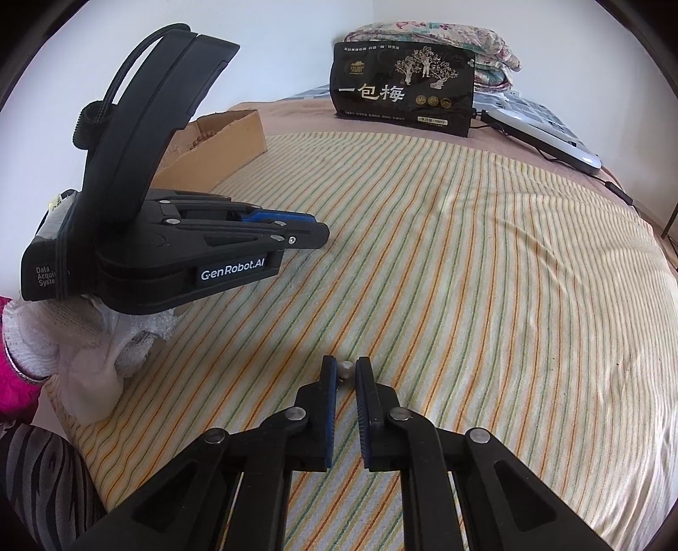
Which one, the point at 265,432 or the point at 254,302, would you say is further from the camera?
the point at 254,302

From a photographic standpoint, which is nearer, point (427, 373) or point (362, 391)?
point (362, 391)

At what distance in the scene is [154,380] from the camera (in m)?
0.128

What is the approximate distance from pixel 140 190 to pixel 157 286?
0.034 metres

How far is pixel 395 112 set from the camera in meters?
0.330

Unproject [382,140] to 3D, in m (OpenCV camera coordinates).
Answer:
(0.053, -0.197, 0.288)

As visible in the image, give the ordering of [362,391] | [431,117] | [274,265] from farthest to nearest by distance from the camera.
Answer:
[431,117]
[274,265]
[362,391]

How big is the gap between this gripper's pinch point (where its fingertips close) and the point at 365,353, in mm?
13

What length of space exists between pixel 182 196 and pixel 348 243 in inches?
4.50

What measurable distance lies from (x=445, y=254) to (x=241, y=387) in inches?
5.87

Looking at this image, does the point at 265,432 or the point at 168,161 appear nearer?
the point at 265,432

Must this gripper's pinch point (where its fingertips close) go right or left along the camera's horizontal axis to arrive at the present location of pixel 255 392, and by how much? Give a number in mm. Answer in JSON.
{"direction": "left", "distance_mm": 45}

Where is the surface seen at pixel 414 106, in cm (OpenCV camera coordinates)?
(11.1, -28.5, 30.8)

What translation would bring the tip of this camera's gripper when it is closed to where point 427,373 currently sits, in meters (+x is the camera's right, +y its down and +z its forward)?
(0.042, 0.003, -0.009)

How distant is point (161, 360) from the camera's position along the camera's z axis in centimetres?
13.7

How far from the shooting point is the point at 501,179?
220mm

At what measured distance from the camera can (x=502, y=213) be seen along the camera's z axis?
0.184 metres

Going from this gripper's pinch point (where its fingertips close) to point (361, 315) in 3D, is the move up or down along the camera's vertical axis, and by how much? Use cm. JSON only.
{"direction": "up", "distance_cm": 2.5}

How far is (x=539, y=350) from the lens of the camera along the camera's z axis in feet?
0.382

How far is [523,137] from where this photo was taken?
281mm

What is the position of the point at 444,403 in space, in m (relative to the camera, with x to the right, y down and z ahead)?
(0.050, 0.052, 0.110)

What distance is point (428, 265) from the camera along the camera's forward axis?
0.160 m

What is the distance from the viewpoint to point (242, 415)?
0.378 feet

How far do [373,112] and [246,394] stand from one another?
0.426 m

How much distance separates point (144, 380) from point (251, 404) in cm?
8.5

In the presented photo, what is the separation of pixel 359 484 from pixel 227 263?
0.353 feet

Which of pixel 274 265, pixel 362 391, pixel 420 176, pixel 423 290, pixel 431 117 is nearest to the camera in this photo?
pixel 362 391
